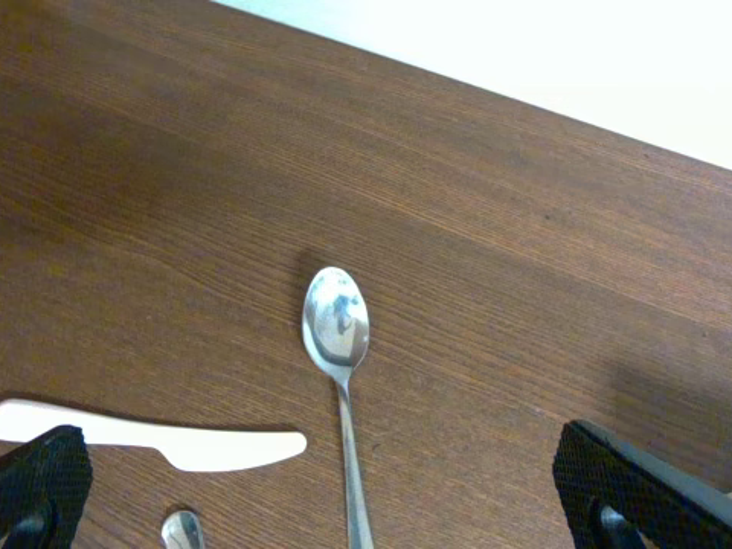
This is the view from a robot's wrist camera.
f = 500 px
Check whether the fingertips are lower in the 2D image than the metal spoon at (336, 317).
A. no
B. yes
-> B. yes
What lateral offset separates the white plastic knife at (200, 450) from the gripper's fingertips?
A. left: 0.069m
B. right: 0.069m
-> A. left: 0.069m
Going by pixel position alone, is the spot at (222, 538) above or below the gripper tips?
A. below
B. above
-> A. below
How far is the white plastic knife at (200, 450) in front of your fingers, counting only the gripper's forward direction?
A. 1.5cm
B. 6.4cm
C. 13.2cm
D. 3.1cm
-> C. 13.2cm
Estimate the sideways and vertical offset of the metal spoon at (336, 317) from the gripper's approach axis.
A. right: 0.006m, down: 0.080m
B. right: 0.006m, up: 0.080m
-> A. right: 0.006m, down: 0.080m
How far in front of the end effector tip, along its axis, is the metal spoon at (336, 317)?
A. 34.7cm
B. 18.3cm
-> B. 18.3cm
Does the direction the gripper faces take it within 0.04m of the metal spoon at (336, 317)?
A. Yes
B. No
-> B. No
